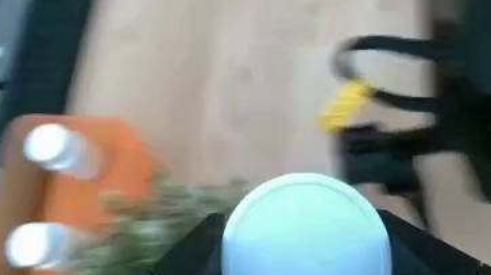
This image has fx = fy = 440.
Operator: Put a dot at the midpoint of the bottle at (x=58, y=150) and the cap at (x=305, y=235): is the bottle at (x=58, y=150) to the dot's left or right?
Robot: Left
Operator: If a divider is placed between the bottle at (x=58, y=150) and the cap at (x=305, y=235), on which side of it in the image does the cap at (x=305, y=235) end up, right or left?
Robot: Right
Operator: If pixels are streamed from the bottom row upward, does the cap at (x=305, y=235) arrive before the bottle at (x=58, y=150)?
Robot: Yes
